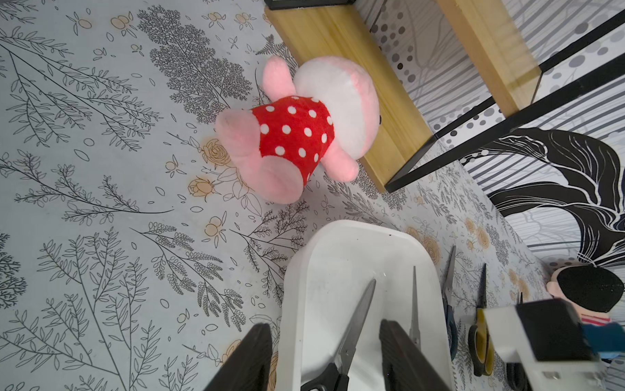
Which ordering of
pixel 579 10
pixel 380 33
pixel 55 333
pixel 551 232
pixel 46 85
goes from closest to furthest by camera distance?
pixel 55 333 → pixel 46 85 → pixel 579 10 → pixel 380 33 → pixel 551 232

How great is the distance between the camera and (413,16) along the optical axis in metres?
0.393

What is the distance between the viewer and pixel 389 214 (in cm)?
32.2

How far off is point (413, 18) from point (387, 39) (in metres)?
0.052

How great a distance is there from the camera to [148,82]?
21.9 centimetres

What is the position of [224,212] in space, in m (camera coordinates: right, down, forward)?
(-0.080, 0.015, 0.216)

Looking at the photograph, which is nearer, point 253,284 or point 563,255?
point 253,284

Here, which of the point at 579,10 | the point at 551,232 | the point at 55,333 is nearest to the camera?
the point at 55,333

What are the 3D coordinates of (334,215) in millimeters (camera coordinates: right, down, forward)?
(27, 23, 275)

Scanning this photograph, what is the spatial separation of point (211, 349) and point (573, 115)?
1.906ft

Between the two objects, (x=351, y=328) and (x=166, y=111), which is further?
(x=351, y=328)

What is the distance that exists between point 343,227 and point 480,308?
320 millimetres

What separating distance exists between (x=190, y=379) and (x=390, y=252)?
0.202 meters

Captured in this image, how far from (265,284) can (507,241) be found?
0.534 meters

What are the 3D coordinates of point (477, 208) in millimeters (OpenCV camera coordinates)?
(336, 25, 458)

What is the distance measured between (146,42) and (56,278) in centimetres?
19.9

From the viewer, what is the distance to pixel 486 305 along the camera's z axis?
0.373m

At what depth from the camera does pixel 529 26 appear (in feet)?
1.067

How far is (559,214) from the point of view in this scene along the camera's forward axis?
457 millimetres

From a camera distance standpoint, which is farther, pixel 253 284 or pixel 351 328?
pixel 351 328

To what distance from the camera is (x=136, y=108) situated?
0.208 meters

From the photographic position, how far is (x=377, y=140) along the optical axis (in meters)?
0.341

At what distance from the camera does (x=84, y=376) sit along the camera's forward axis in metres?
0.148
